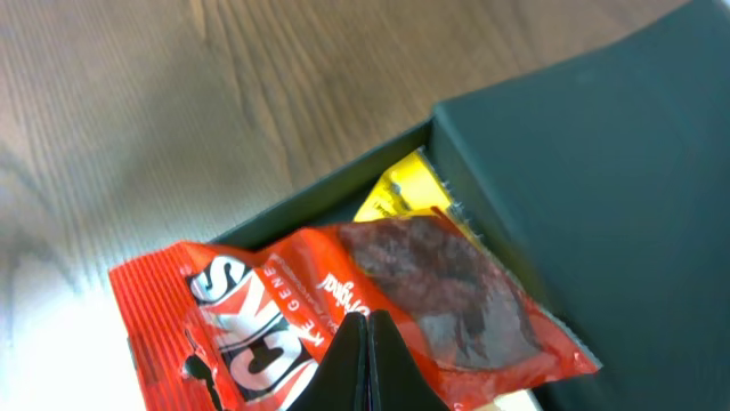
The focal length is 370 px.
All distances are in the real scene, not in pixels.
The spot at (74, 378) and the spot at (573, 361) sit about 0.34 m from each other.
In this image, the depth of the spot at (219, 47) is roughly 0.31 m.
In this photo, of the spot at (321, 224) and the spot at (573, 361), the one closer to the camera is the spot at (573, 361).
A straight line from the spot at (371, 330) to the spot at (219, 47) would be 0.31 m long.
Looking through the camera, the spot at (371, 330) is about 0.08 m away.
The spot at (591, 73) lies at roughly 0.25 m from the camera.
